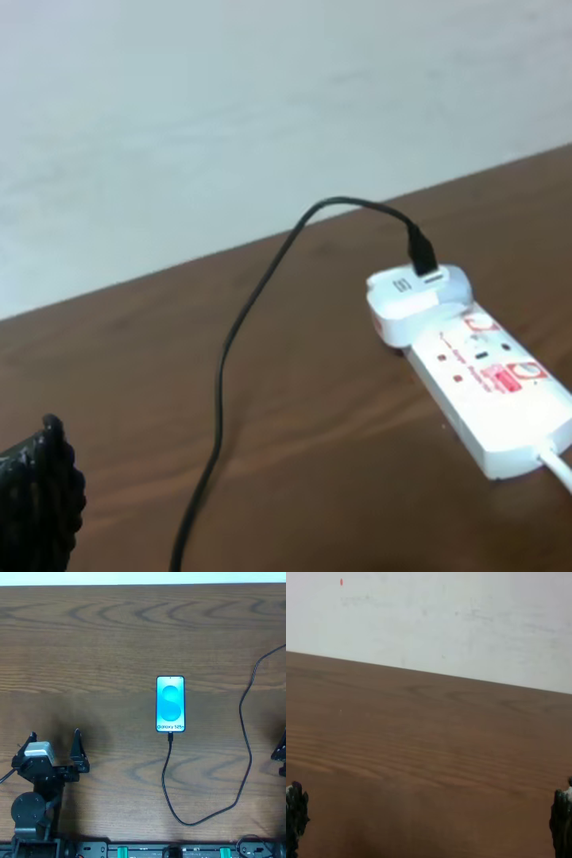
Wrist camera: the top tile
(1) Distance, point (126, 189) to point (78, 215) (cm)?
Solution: about 6.1 cm
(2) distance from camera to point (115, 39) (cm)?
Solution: about 51.6 cm
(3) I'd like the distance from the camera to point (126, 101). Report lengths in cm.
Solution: about 54.3 cm
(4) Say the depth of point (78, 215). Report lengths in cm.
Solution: about 59.0 cm
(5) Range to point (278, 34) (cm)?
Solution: about 53.5 cm
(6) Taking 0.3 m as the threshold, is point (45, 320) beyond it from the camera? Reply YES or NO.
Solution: YES
